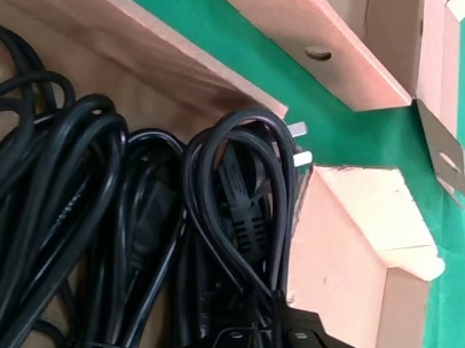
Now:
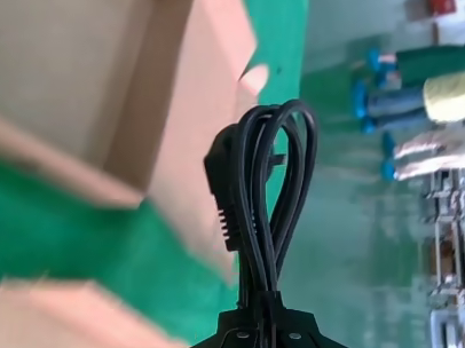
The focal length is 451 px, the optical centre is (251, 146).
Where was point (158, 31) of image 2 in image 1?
out of view
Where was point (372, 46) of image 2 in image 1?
out of view
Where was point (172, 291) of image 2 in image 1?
hidden
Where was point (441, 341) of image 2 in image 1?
out of view
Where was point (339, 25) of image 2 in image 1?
out of view
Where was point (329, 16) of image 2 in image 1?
out of view
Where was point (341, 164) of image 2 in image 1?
out of view
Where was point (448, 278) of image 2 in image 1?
out of view
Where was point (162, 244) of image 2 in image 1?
[400, 162]
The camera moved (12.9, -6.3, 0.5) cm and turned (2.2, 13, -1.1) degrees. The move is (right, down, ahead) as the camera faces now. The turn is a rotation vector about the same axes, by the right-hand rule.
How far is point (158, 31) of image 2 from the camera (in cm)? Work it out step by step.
In image 1: out of view, so can't triangulate
Depth by eye ≈ 44.4 cm
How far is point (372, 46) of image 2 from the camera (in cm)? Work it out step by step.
In image 1: out of view, so can't triangulate
Depth by eye ≈ 396.0 cm
